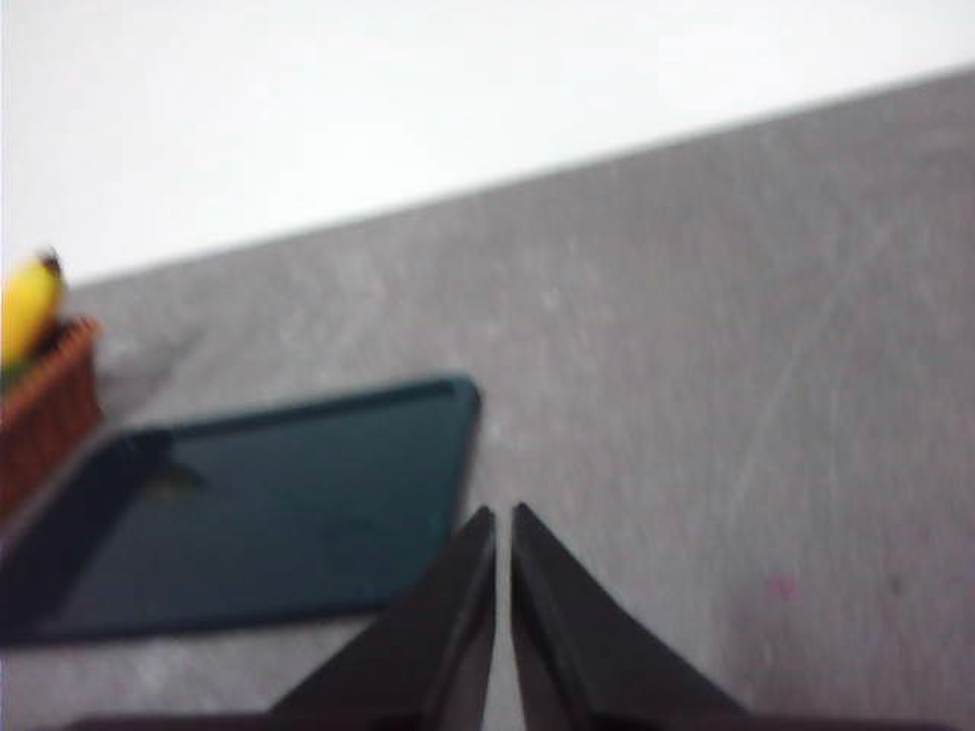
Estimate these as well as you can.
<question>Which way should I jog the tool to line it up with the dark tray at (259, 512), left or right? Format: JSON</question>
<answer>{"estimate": "left"}</answer>
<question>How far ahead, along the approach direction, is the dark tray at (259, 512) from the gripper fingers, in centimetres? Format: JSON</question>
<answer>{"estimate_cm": 20.7}</answer>
